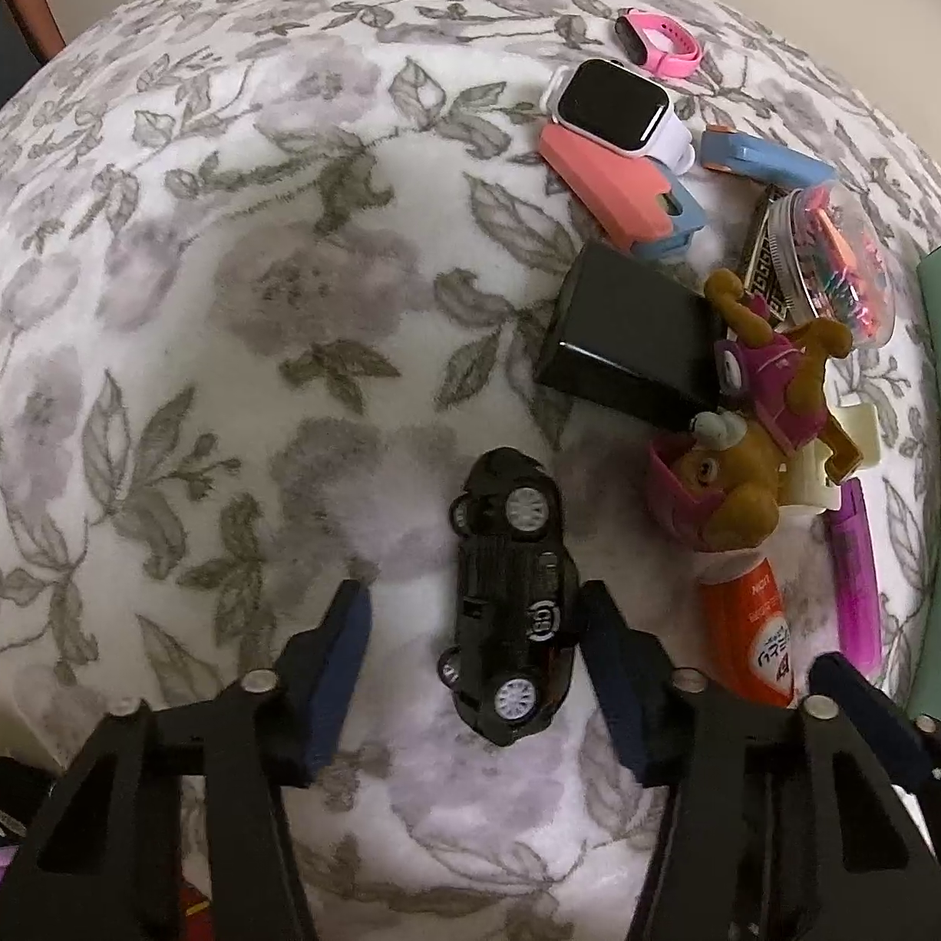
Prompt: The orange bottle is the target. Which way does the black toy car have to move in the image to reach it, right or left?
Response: Right.

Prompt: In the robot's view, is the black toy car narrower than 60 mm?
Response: Yes.

